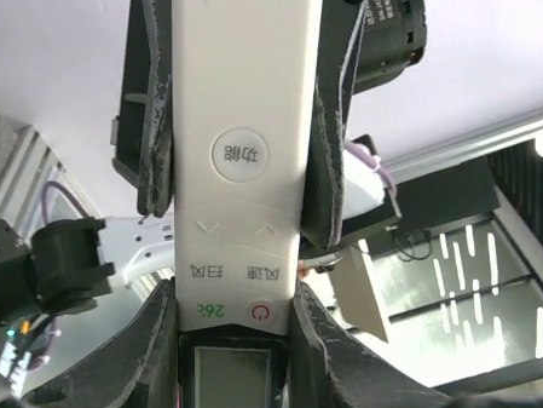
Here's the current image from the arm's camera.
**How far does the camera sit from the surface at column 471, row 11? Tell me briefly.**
Roughly 74.8 centimeters.

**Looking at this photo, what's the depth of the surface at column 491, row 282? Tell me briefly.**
Roughly 382.9 centimeters from the viewpoint.

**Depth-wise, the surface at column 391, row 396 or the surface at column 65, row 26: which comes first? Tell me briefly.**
Should be the surface at column 391, row 396.

